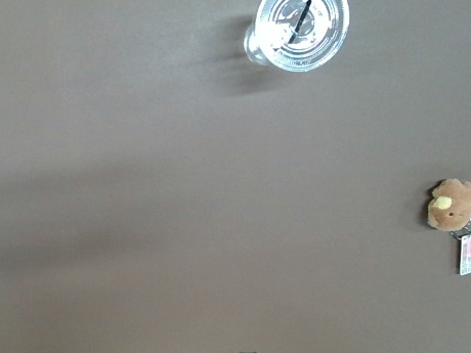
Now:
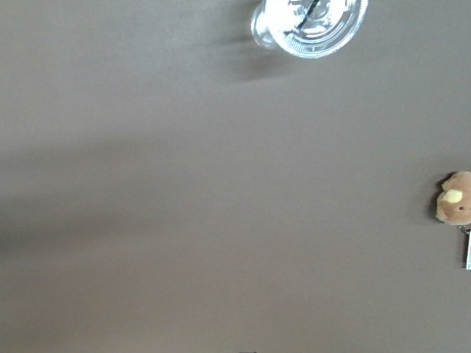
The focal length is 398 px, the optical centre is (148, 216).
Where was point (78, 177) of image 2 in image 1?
[81, 188]
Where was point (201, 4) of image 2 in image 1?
[196, 24]
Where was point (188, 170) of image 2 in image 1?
[187, 180]
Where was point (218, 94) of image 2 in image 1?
[214, 108]
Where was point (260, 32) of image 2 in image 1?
[253, 49]
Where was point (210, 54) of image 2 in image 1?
[206, 70]
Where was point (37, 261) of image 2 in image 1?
[41, 270]
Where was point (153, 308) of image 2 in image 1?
[154, 316]
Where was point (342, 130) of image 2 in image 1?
[334, 141]
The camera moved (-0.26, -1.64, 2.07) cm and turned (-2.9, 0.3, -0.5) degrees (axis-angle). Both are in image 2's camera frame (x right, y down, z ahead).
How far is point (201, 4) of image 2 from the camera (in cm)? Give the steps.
Same point in image 1: (196, 24)
Lens distortion: small
Corrected for the turn = (196, 24) rotated by (2.9, -0.3, 0.5) degrees = (197, -1)
Shift in y = -1 - 4 = -5 px, too small to triangulate
Depth ~ 49.8 cm
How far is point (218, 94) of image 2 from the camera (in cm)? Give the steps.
Same point in image 1: (214, 108)
Lens distortion: small
Corrected for the turn = (214, 108) rotated by (2.9, -0.3, 0.5) degrees = (214, 87)
Shift in y = 87 - 94 = -7 px, too small to triangulate
Depth ~ 53.4 cm
